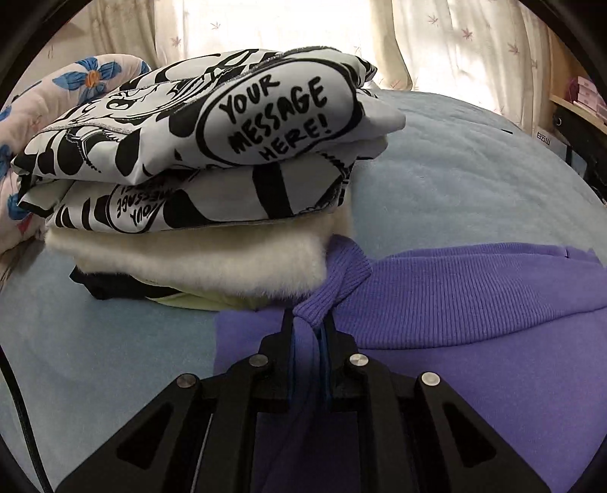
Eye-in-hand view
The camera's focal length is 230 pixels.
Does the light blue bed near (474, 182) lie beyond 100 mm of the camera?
yes
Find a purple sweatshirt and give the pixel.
(474, 303)
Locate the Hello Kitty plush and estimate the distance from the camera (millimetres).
not found
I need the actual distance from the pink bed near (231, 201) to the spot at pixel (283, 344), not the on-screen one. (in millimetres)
not in view
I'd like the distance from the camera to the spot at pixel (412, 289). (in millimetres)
116
